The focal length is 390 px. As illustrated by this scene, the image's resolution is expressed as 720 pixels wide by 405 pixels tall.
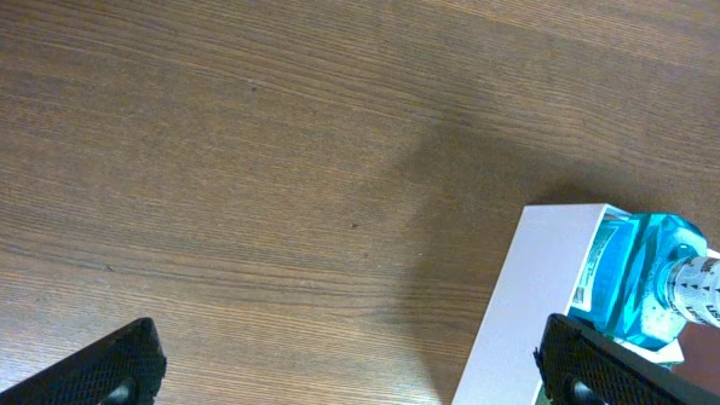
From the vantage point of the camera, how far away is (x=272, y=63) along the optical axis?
32.1cm

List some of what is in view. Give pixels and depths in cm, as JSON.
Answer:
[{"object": "blue mouthwash bottle", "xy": [644, 277], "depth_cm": 21.5}]

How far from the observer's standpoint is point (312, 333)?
31.8 cm

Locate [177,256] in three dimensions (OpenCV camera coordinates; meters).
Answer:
(-0.143, 0.043, 0.305)

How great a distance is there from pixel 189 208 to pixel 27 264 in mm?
125

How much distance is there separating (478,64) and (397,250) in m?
0.179

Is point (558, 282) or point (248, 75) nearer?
point (558, 282)

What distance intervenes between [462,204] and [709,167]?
0.817 ft

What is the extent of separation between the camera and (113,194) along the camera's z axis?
300 millimetres

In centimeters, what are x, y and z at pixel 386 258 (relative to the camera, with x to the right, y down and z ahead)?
(2.2, 4.6, 32.8)

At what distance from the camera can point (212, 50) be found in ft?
1.032

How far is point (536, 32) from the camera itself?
355 mm

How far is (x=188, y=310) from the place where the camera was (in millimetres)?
305

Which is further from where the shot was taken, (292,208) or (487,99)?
(487,99)

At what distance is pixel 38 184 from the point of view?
293 mm

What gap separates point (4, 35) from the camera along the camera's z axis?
0.963 ft

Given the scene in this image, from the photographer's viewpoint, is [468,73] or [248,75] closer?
[248,75]

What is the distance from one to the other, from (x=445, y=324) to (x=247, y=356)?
0.164 m
